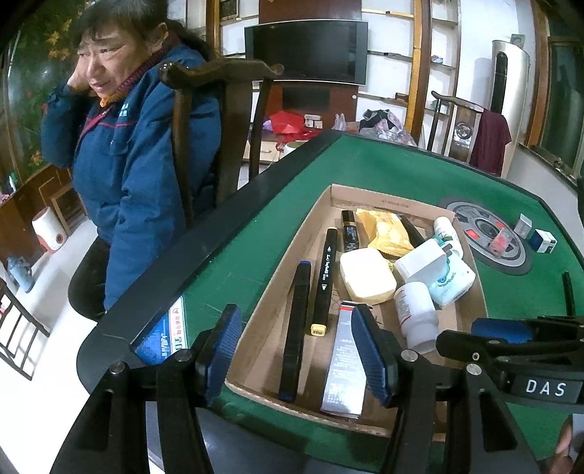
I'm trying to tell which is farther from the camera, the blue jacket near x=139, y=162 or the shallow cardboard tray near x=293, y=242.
blue jacket

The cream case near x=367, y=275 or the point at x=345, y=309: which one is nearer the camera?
point at x=345, y=309

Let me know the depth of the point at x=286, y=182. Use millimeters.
423

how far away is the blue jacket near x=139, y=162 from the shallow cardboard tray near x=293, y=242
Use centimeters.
27.5

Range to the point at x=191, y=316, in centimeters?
20.8

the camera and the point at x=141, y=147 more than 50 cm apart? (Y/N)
N

